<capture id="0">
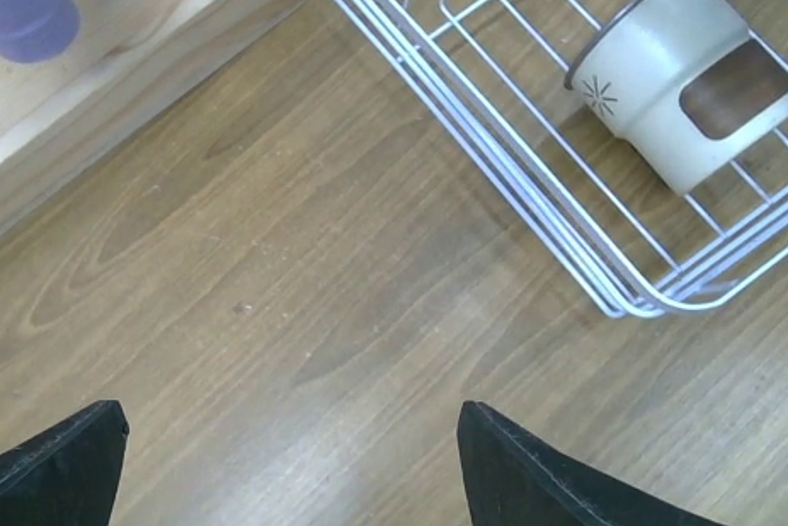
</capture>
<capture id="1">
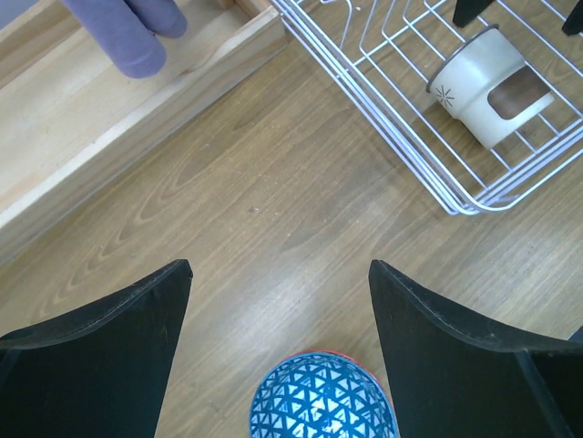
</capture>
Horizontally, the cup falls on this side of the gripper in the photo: right
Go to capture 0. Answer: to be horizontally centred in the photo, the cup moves left.
